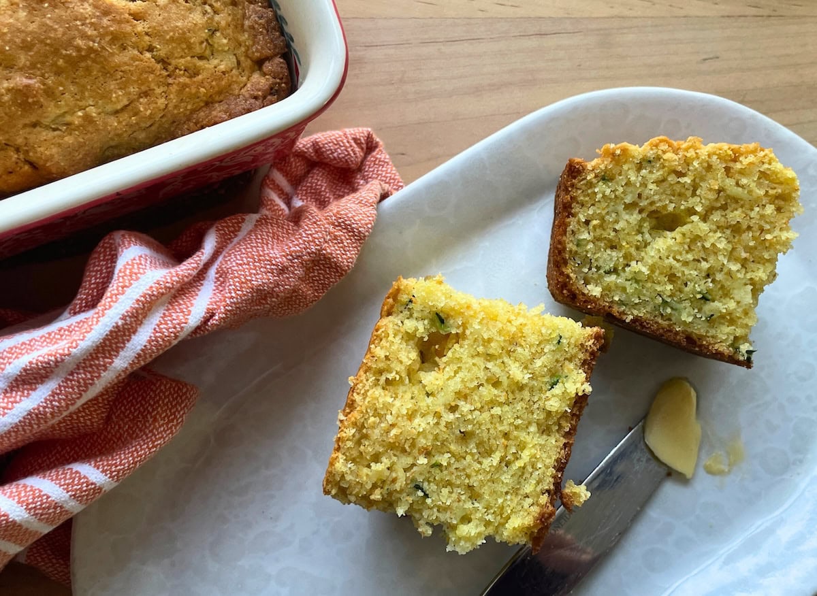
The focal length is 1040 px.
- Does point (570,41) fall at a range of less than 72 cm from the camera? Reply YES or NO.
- YES
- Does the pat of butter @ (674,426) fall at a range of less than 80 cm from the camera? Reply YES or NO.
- YES
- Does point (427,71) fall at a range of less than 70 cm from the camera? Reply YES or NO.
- YES
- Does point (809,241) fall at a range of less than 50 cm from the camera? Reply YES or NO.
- YES
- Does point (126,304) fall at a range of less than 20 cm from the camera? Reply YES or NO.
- NO
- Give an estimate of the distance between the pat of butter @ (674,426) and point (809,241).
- approx. 7.7 cm
